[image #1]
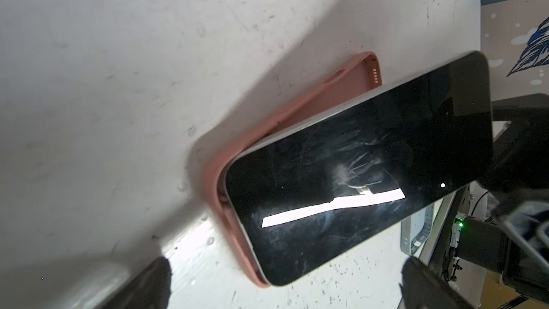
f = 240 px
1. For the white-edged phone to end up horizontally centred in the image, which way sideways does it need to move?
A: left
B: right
A
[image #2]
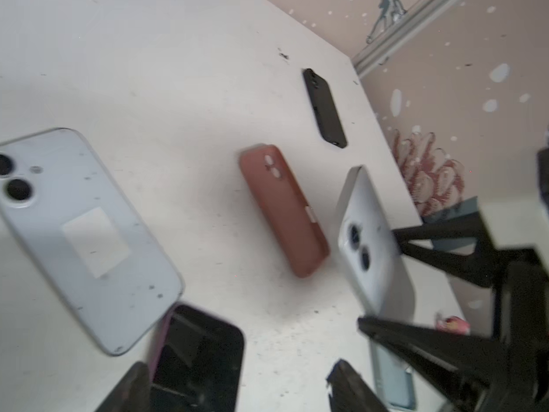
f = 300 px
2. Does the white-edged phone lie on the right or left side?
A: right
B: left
B
